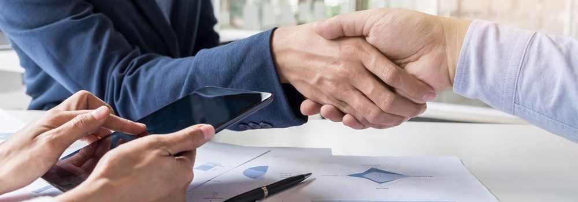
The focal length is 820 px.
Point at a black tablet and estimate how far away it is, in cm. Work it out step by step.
Location: (163, 123)
Opposite edges: (42, 176), (269, 93)
Span in the image = sqrt((269 - 42)^2 + (176 - 93)^2) = 242 px
Real span ≈ 23.0 cm
Distance = focal length * real span / span in the image = 820 * 23.0 / 242 = 77.9 cm
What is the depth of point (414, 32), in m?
0.890
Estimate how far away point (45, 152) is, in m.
0.695
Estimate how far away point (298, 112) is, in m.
0.969
